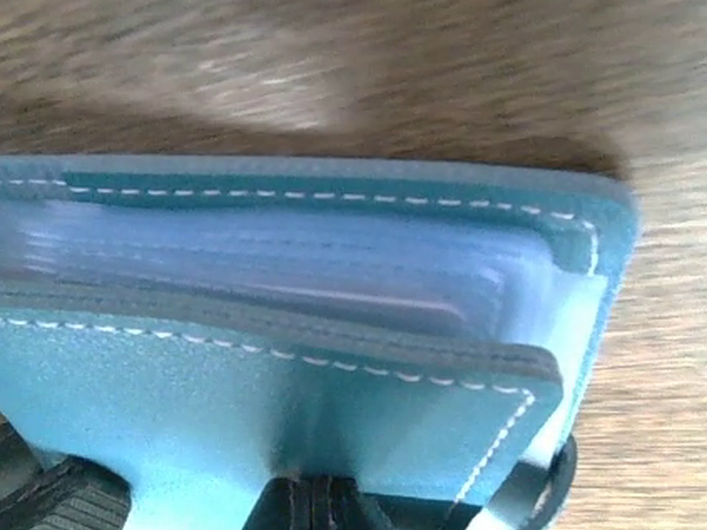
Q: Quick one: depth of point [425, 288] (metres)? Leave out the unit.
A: 0.066
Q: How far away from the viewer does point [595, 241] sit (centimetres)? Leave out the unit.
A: 6.2
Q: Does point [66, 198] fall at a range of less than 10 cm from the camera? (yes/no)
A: yes
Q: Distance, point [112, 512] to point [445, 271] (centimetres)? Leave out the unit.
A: 7.7
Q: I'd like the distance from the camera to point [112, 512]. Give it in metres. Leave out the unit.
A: 0.107
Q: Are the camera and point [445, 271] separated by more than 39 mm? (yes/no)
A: yes
